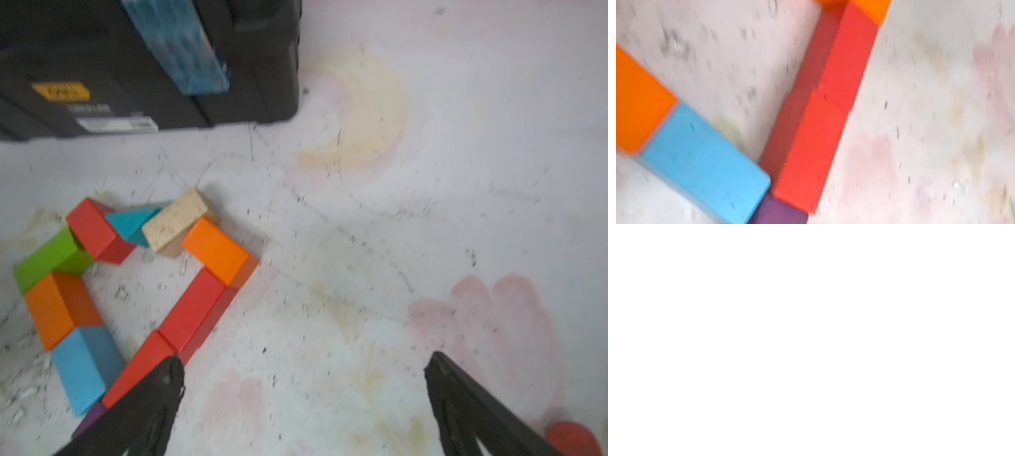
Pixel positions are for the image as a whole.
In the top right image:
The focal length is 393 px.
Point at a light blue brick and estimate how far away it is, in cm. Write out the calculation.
Pixel: (706, 169)
Opposite edges: (658, 129), (758, 206)
Size in pixels = sqrt((758 - 658)^2 + (206 - 129)^2) = 126 px
Real size: about 5.8 cm
Distance from the camera = focal length * real size / size in pixels = 393 * 5.8 / 126 = 18.1 cm
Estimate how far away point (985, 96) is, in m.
0.375
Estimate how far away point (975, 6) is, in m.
0.370
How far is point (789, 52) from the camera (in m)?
0.244
